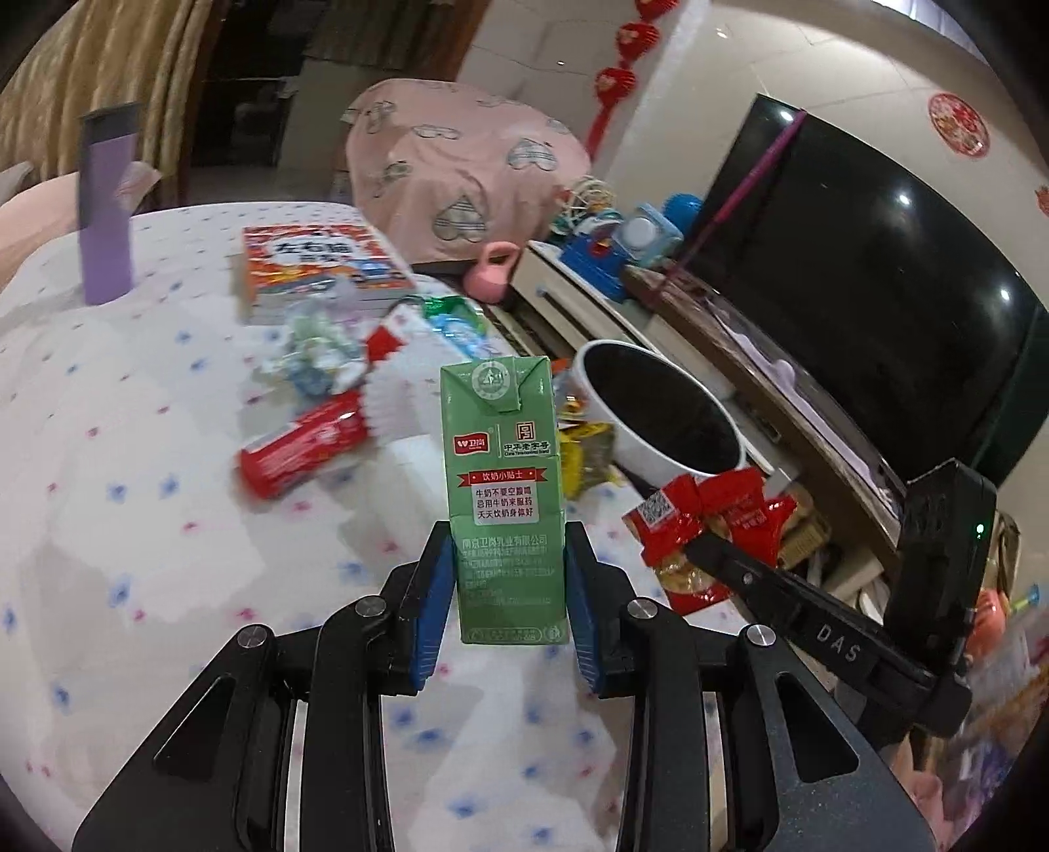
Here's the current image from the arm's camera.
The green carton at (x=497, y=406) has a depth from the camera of 108 mm.
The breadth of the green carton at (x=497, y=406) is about 31 mm.
